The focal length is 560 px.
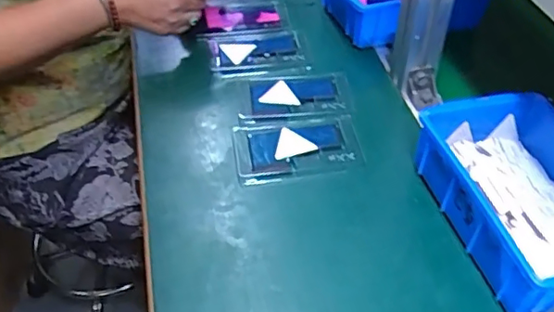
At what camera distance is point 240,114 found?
1.968ft

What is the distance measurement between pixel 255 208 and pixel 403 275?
15.0cm

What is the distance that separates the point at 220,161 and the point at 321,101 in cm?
13.9

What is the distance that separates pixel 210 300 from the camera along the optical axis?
0.455m

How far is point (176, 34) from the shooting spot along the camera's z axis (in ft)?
2.261

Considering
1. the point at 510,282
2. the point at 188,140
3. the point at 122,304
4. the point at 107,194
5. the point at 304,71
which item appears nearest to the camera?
the point at 510,282

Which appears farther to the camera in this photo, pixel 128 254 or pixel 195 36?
pixel 128 254

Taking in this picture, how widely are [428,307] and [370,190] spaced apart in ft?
0.427

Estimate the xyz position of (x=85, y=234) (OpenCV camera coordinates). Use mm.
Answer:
(-277, 113, 810)

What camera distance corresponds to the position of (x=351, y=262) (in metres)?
0.480

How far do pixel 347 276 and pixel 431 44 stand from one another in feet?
0.920

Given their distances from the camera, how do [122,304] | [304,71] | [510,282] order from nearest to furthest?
[510,282], [304,71], [122,304]

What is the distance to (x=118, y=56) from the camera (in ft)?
2.748

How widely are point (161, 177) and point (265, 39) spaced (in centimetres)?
25.5

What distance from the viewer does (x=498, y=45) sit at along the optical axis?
2.479ft

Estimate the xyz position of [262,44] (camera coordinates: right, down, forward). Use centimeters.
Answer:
(-1.8, -14.1, 70.6)

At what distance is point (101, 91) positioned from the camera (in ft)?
2.631

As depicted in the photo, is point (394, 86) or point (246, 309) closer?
point (246, 309)

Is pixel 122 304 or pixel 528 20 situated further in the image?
pixel 122 304

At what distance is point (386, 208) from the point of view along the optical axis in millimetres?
529

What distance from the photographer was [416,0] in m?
0.578

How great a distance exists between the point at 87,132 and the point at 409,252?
1.675 ft

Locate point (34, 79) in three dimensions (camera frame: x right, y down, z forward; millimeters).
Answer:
(-317, -100, 732)
